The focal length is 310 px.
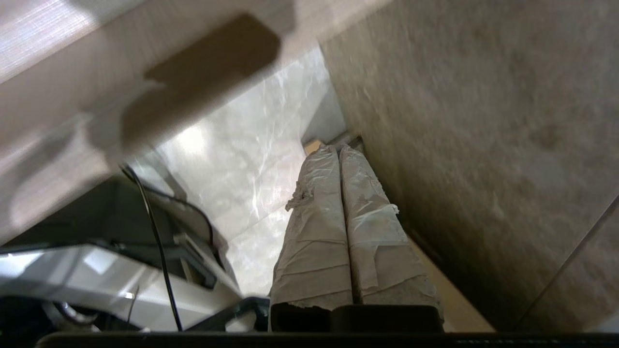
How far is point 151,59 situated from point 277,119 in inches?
23.26

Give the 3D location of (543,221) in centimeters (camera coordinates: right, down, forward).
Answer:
(25.8, 5.4, 33.8)

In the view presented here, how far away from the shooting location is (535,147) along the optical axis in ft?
0.947

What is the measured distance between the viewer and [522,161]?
12.38 inches

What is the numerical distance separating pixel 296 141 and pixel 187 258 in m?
0.373

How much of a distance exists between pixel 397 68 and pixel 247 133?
0.372m

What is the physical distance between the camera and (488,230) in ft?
1.515

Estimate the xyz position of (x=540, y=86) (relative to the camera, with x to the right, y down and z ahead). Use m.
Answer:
(0.185, -0.068, 0.246)

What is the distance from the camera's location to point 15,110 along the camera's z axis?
126mm

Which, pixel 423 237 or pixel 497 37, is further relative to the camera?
pixel 423 237

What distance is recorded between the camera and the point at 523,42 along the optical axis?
0.781 feet

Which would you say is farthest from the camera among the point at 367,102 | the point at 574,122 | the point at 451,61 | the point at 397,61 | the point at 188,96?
the point at 367,102

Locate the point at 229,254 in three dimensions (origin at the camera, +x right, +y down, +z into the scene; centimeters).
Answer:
(-22.4, 23.5, 88.8)

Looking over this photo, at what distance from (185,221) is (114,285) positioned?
0.909 ft

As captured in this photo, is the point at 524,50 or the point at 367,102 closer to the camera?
the point at 524,50

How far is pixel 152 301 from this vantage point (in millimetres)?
489

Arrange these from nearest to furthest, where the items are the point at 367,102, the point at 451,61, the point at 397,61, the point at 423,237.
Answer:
the point at 451,61
the point at 397,61
the point at 367,102
the point at 423,237

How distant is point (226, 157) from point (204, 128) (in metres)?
0.088

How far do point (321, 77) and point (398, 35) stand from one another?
0.332 m

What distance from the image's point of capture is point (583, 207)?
0.910 ft

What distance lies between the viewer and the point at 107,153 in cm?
10.3

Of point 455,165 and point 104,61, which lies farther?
point 455,165

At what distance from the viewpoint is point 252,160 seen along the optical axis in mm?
738
